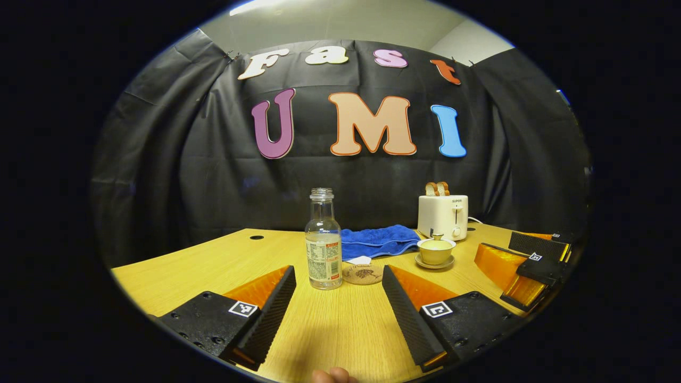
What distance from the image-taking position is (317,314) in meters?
0.19

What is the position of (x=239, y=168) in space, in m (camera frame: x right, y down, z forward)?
(-0.443, -0.127, 0.646)

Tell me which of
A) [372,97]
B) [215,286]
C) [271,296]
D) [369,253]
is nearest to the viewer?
[271,296]

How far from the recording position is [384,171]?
0.63 metres

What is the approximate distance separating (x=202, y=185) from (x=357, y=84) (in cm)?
87.2

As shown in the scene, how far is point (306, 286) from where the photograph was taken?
0.27 m

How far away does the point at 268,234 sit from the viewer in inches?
24.76

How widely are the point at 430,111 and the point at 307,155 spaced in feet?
1.93

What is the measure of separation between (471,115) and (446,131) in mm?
256

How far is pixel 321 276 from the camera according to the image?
10.13 inches

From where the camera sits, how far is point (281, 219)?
68.2 cm

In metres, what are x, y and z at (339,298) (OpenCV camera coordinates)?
(-0.001, 0.198, 0.235)

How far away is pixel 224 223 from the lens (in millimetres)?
654

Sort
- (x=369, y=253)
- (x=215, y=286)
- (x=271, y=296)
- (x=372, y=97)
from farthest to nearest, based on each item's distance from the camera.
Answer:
(x=372, y=97) > (x=369, y=253) > (x=215, y=286) > (x=271, y=296)

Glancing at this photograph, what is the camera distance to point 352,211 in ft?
2.15

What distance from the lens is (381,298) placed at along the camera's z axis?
8.95 inches

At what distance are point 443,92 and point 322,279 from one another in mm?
987

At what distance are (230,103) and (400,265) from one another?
1028 millimetres

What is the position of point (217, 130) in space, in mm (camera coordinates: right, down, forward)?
(-591, -351, 613)

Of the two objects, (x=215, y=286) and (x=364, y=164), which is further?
(x=364, y=164)

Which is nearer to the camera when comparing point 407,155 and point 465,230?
point 465,230

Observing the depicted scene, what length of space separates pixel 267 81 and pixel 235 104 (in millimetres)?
201

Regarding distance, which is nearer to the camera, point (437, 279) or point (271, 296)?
point (271, 296)
